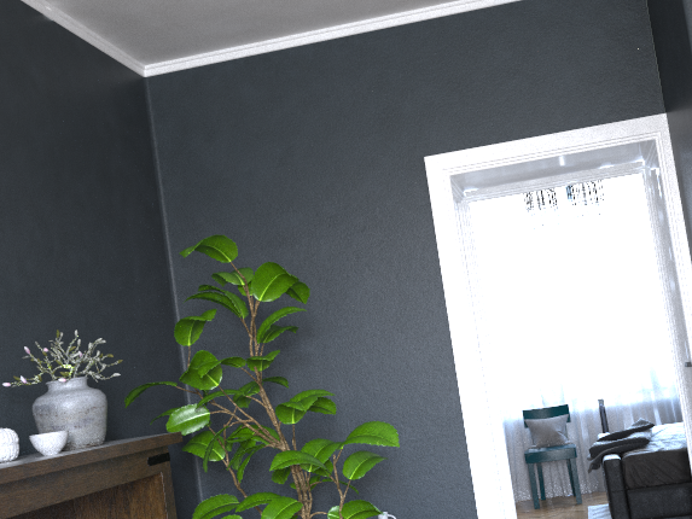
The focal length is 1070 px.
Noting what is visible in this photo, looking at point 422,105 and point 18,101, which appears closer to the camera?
point 18,101

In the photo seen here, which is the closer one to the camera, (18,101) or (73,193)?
(18,101)

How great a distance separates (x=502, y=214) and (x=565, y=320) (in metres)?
1.10

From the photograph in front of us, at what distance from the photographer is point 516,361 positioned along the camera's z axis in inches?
373

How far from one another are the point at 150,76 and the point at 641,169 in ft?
8.81

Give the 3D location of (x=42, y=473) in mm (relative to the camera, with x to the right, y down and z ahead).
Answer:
(-825, 584, 2914)

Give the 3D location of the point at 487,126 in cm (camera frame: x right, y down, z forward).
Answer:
(68, -64, 514)

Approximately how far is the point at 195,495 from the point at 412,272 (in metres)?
1.53

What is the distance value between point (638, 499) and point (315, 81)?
128 inches

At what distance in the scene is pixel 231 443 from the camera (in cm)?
428

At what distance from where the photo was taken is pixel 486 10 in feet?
17.0

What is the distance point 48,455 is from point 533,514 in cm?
594

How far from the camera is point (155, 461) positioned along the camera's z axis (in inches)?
149

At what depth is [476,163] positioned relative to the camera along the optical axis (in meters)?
5.10

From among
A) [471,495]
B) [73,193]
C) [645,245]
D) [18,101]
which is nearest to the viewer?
[18,101]

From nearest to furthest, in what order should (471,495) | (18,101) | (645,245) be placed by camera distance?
(18,101) → (471,495) → (645,245)

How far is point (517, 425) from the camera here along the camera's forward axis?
9.46 metres

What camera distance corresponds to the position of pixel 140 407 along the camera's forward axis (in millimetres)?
4786

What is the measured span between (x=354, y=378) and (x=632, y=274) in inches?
190

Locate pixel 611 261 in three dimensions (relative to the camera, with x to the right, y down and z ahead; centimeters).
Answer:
(233, 2, 936)

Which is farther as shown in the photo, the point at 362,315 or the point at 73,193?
the point at 362,315

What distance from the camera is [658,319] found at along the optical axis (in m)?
9.22

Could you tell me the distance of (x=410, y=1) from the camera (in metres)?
5.12
